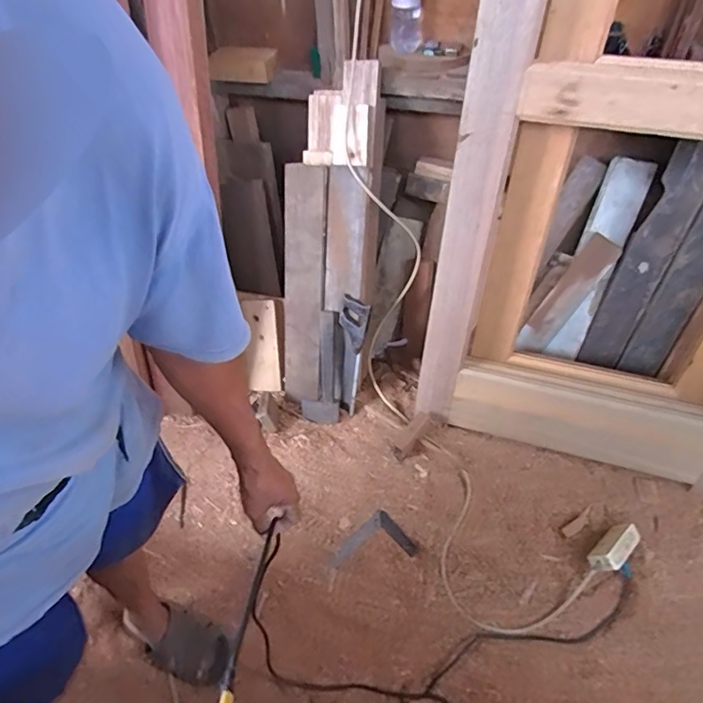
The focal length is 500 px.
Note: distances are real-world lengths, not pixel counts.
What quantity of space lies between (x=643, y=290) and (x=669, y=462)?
1.453ft

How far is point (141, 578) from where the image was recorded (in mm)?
1020

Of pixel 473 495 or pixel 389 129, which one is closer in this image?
pixel 473 495

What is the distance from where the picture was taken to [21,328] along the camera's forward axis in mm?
239

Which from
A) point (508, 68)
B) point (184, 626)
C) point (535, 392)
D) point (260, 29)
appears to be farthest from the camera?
point (260, 29)

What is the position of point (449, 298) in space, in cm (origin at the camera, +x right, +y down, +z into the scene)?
(23.2, -12.4, 118.3)

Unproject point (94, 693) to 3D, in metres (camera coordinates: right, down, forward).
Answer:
(-0.528, 0.701, 1.028)

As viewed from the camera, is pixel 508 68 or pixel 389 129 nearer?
pixel 508 68

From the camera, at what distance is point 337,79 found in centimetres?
127.6

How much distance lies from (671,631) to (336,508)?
0.78 metres

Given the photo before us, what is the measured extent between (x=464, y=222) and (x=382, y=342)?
62.8cm

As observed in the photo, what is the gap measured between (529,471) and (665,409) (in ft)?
1.16

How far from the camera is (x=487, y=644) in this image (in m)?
1.07

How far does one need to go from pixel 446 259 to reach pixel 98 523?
0.84 m

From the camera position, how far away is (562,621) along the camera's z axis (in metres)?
1.08

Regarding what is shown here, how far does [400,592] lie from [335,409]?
515mm

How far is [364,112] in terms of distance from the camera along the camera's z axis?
1.24 metres

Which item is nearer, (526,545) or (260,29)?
(526,545)

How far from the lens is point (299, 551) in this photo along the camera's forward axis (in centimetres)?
120.2

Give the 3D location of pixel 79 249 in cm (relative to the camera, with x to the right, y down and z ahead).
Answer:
(-13.7, -5.1, 25.2)

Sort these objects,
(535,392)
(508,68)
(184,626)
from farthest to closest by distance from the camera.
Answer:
(535,392) → (184,626) → (508,68)

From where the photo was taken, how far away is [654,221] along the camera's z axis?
1.21 meters

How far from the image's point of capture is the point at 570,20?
0.86m
